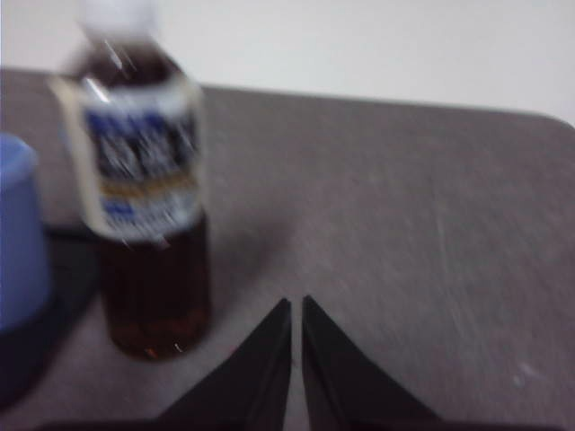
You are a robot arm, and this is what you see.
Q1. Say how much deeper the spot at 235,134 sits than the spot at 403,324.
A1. Just about 23.8 cm.

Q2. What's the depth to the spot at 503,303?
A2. Maybe 31.8 cm.

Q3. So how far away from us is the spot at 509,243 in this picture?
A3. Maybe 38.3 cm.

